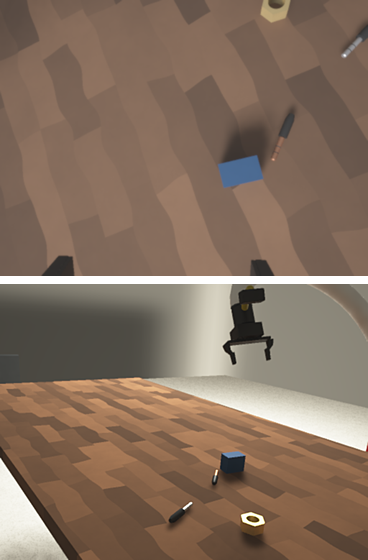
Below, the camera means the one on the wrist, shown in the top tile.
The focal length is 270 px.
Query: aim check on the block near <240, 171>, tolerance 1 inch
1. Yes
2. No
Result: 2
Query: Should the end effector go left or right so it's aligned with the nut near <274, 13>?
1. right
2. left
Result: 1
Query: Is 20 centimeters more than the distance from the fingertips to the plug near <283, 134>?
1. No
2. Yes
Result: 1
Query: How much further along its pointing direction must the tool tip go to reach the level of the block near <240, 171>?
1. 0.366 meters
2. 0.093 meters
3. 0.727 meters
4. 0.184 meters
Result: 4
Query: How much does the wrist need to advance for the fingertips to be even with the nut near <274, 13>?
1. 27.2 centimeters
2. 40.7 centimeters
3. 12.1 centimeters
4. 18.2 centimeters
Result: 1
